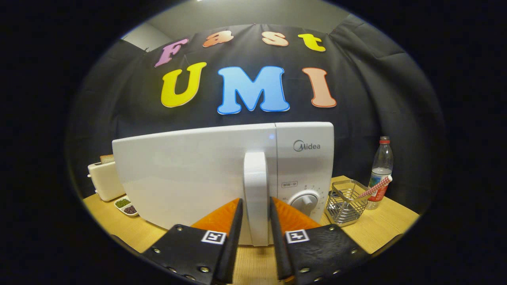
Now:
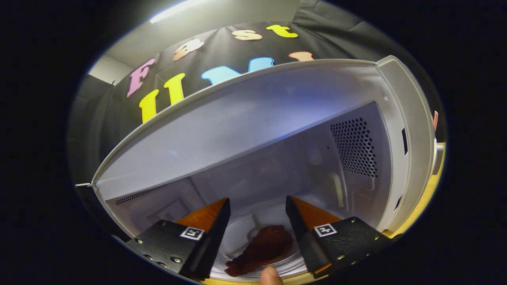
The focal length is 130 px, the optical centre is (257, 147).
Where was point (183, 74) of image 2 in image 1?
[205, 63]
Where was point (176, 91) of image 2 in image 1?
[195, 77]
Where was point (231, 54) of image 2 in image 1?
[251, 55]
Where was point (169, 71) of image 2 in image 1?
[196, 55]
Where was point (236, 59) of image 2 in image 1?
[252, 62]
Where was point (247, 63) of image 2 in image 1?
[259, 69]
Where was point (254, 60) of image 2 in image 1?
[266, 67]
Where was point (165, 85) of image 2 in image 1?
[188, 68]
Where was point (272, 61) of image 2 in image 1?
[282, 72]
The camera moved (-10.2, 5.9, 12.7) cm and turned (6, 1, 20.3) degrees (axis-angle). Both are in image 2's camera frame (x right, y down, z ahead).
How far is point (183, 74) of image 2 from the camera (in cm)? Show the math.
Same point in image 1: (205, 63)
Lens distortion: too large to triangulate
Depth: about 46.1 cm
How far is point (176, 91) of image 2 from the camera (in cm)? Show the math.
Same point in image 1: (195, 77)
Lens distortion: too large to triangulate
Depth: about 45.1 cm
